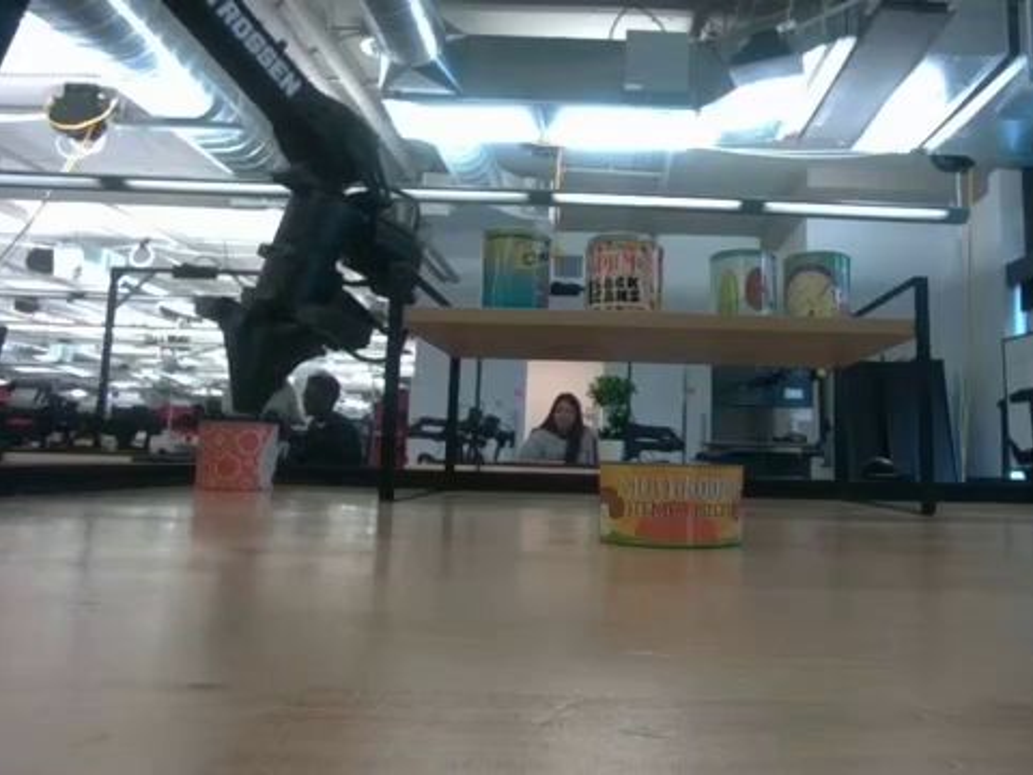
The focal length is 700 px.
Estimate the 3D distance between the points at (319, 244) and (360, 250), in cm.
5.2
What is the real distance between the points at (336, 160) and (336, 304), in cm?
15.3
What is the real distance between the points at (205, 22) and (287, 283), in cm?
20.8
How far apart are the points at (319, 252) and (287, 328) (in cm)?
7.6
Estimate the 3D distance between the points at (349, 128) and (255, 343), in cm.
21.4
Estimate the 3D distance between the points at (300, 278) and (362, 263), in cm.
7.3
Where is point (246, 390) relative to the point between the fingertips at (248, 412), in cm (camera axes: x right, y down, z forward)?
-0.4, -1.8, 0.3
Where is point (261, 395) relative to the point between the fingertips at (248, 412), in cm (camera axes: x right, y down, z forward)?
1.4, -1.5, -0.6
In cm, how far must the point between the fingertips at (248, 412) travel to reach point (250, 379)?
3.1
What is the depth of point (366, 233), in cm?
66.8
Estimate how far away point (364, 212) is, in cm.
67.8
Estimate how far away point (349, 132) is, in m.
0.63
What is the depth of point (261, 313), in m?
0.61
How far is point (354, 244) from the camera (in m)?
0.67
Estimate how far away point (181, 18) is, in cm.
55.7
